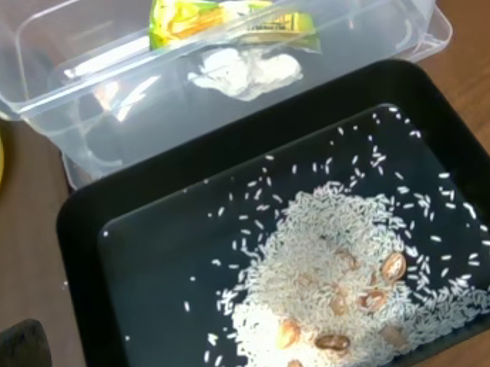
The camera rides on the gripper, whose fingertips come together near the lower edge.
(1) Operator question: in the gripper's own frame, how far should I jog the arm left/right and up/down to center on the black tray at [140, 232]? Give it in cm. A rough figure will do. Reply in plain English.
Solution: The alignment correction needed for the black tray at [140, 232] in the tool frame is 9 centimetres to the left and 9 centimetres down.
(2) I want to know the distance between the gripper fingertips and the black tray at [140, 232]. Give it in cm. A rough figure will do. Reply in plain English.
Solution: From the fingertips, the distance to the black tray comes to 25 centimetres.
